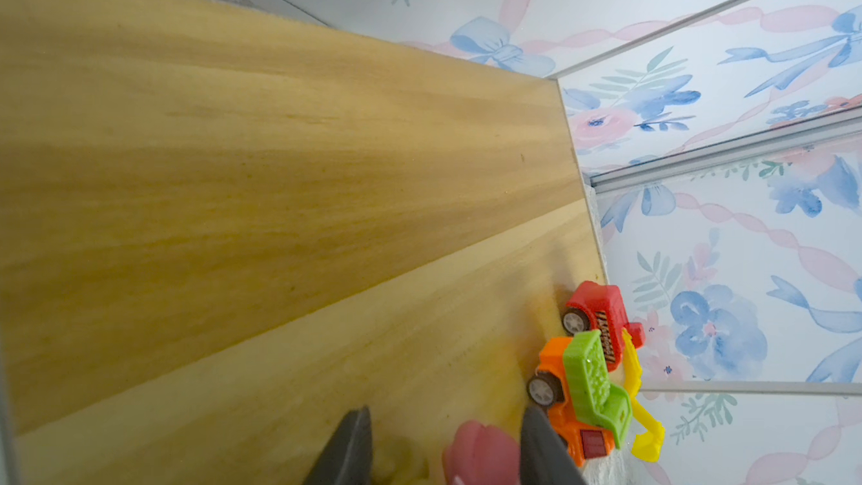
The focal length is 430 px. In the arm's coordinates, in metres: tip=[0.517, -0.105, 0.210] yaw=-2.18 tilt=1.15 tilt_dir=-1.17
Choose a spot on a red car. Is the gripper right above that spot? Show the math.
Red car: pixel (593, 308)
Spot straight below the gripper: (344, 426)
Gap right in the picture ≈ 0.146 m
Gap up in the picture ≈ 0.044 m
Picture right, in the arm's axes = (cos(yaw), sin(yaw)) = (cos(-2.18), sin(-2.18)) = (-0.572, -0.820)
Picture up, in the arm's axes = (-sin(yaw), cos(yaw)) = (0.820, -0.572)
Move = gap right · picture right + gap up · picture up = 0.146 · (-0.572, -0.820) + 0.044 · (0.820, -0.572) = (-0.047, -0.145) m
Goal = tip + move = (0.517, -0.105) + (-0.047, -0.145) = (0.470, -0.250) m
Distance to move = √((-0.047)² + (-0.145)²) = 0.152 m
Lined up (within 0.02 m)? 0.152 ≥ 0.02, so no
